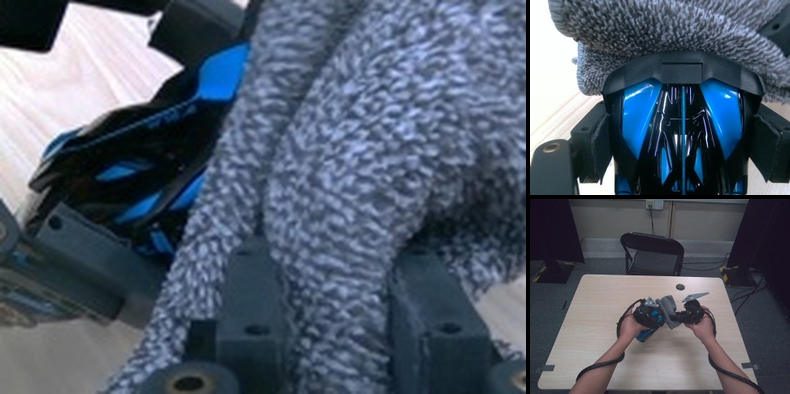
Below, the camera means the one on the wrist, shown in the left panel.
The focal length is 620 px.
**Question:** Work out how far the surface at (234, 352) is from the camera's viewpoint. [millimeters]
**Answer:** Roughly 74mm from the viewpoint.

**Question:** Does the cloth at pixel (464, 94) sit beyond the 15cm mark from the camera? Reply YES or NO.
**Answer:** NO

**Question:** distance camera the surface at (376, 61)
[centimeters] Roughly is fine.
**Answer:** 10cm or so.

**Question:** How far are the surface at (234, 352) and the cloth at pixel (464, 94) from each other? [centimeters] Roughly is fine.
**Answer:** 5cm

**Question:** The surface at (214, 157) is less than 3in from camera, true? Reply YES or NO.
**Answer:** NO

